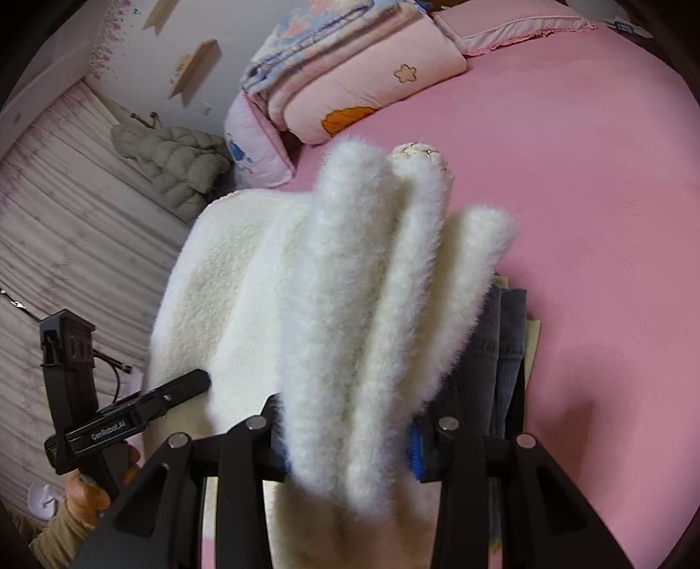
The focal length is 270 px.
which of pixel [341, 418] and pixel [338, 71] does the camera see from farther away
Tell me briefly.
Probably pixel [338, 71].

distance camera pixel [320, 496]
(in cm) Tell me briefly.
Roughly 6.9 cm from the viewpoint.

How much distance lies between pixel [320, 496] and pixel [261, 131], point to point? (in cm) Tell me briefly.
approx 100.7 cm

